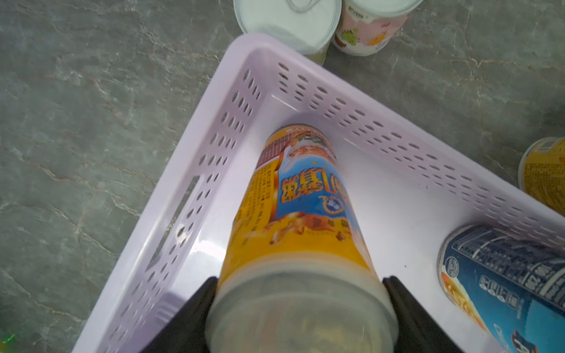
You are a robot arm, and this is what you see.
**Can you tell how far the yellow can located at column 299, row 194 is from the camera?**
9 centimetres

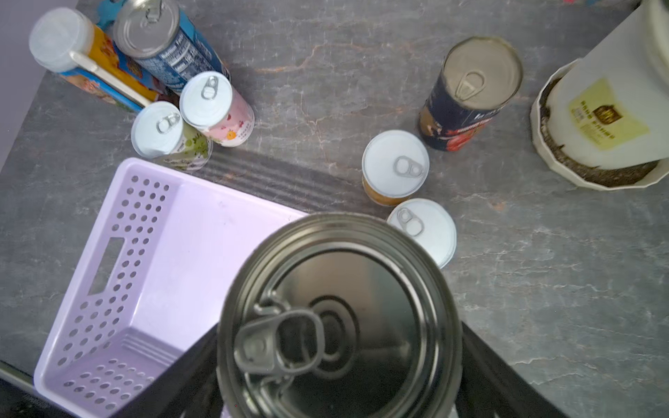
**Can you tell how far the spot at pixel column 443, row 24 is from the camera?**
35 centimetres

